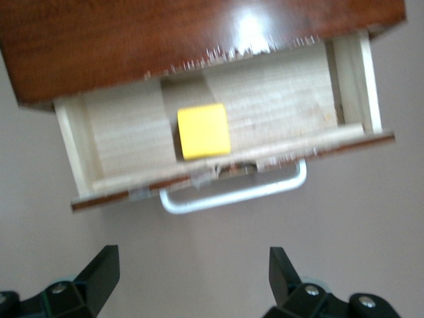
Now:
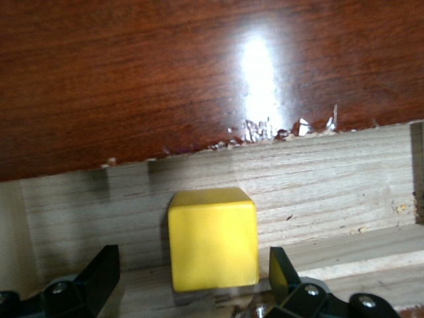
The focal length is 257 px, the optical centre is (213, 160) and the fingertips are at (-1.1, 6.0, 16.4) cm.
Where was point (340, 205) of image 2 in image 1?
[286, 117]
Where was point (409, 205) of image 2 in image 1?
[332, 113]
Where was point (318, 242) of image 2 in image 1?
[273, 140]
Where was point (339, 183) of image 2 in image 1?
[284, 102]
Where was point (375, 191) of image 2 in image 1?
[309, 106]
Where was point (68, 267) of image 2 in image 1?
[120, 166]
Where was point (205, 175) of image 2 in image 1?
[198, 102]
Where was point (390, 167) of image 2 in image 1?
[317, 89]
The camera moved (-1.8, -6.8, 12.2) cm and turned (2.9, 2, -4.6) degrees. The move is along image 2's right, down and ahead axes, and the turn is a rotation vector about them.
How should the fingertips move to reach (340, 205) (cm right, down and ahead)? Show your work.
Same point in image 1: (286, 117)
Lens distortion: small
With the camera's turn undone = (286, 117) rotated by (-2.9, -2, 4.6) degrees = (279, 136)
Shift in y = 136 − 205 = -69 px
Pixels from centre = 136 − 160 = -24 px
Depth = (focal length × move down − pixels from centre × move ahead) / shift = (257 × (-6.8) − (-24) × 12.2) / (-69) = (-1747.6 − (-292.8)) / (-69) = -1454.8 / (-69) = 21.1 cm
Right of the camera = (x − centre x) × depth / focal length = (340 − 213) × 21.1 / 257 = 10.4 cm
Down from the camera = (y − centre y) × depth / focal length = (205 − 160) × 21.1 / 257 = 3.7 cm
Offset = (right, down, depth) − fingertips = (10.4, 3.7, 21.1) − (-1.1, 6.0, 16.4) = (11.5, -2.3, 4.7) cm
Between the fingers? no
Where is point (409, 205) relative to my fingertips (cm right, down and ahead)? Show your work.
Same point in image 1: (332, 113)
Lens distortion: small
With the camera's turn undone = (332, 113) rotated by (-2.9, -2, 4.6) degrees = (323, 136)
Shift in x = 323 − 409 = -86 px
Pixels from centre = 323 − 213 = 110 px
Depth = (focal length × move right − pixels from centre × move ahead) / shift = (257 × (-1.8) − 110 × 12.2) / (-86) = (-462.6 − 1342) / (-86) = -1804.6 / (-86) = 21.0 cm
Right of the camera ≈ 16.2 cm
Down from the camera ≈ 3.7 cm
Offset = (right, down, depth) − fingertips = (16.2, 3.7, 21.0) − (-1.1, 6.0, 16.4) = (17.3, -2.3, 4.6) cm
Between the fingers? no
